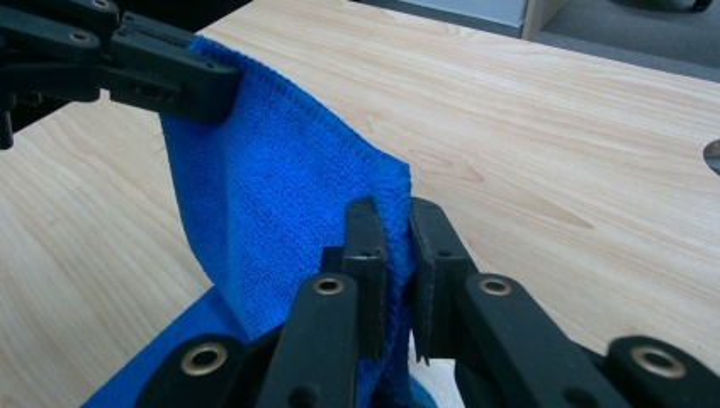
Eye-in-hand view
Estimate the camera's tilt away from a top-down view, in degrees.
39 deg

